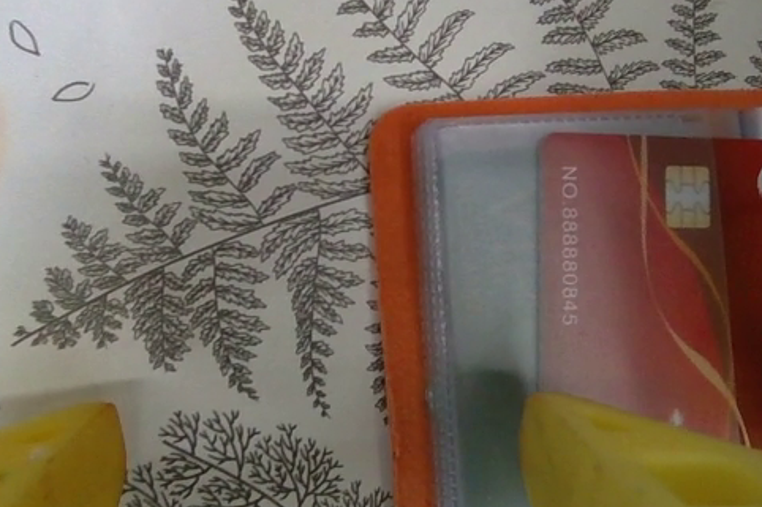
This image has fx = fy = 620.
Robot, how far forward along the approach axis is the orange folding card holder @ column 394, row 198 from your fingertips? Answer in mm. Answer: 29 millimeters.
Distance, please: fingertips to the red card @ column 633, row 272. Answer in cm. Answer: 6.1 centimeters.
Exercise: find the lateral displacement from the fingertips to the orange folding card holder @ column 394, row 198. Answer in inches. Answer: Right by 0.5 inches.
